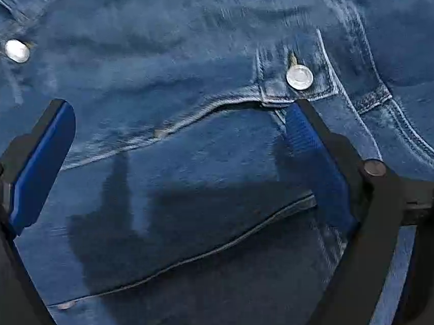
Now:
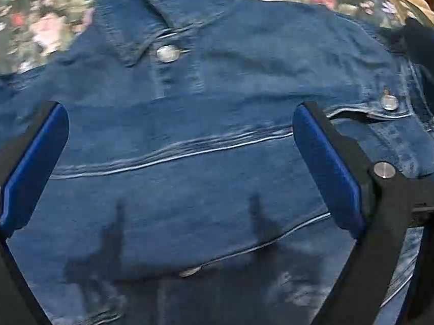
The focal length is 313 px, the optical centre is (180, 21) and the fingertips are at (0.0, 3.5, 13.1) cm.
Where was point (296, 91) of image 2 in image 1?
[164, 75]
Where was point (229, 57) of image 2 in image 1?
[79, 43]
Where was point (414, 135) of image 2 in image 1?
[345, 127]
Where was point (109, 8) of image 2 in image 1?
out of view
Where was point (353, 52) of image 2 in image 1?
[250, 3]
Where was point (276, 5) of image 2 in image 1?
out of view
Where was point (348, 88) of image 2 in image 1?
[239, 61]
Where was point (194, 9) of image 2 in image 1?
out of view
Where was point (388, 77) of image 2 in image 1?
[299, 36]
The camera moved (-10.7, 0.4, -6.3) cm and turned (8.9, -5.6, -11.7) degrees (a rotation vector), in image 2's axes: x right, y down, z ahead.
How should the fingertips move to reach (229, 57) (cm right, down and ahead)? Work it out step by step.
In image 1: (79, 43)
Lens distortion: small
With the camera's turn undone = (79, 43) rotated by (-8.9, 5.6, 11.7) degrees = (103, 73)
Disparity in x = 103 - 229 = -126 px
Pixels from centre = 103 - 180 = -77 px
Depth = (focal length * move right - pixels from centre * move ahead) / disparity = (313 * (-10.7) - (-77) * (-6.3)) / (-126) = (-3349.1 - 485.1) / (-126) = -3834.2 / (-126) = 30.4 cm
Right of the camera = (x - centre x) * depth / focal length = (229 - 180) * 30.4 / 313 = 4.8 cm
Down from the camera = (y - centre y) * depth / focal length = (57 - 21) * 30.4 / 313 = 3.5 cm
Offset = (right, down, depth) - fingertips = (4.8, 3.5, 30.4) - (0.0, 3.5, 13.1) = (4.8, 0.0, 17.3) cm
If I closed now, would that point be between the fingertips? no
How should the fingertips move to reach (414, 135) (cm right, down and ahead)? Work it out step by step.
In image 1: (345, 127)
Lens distortion: too large to triangulate
Depth ≈ 19.3 cm
Right of the camera ≈ 19.5 cm
Down from the camera ≈ 9.5 cm
Offset = (right, down, depth) - fingertips = (19.5, 9.5, 19.3) - (0.0, 3.5, 13.1) = (19.5, 6.0, 6.2) cm
If I closed now, would that point be between the fingertips? no
